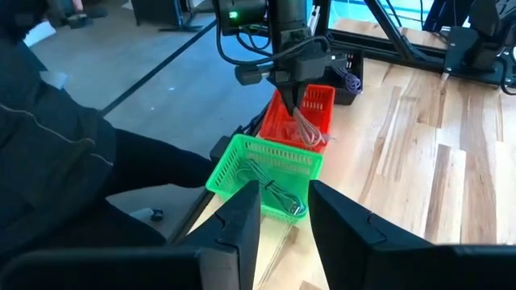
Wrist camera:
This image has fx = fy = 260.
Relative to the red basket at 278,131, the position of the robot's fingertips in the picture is lower.
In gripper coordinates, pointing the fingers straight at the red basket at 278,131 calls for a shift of 1.9 cm right and 10.1 cm down.
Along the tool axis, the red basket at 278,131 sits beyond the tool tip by 40.2 cm.
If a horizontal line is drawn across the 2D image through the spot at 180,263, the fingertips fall above it.
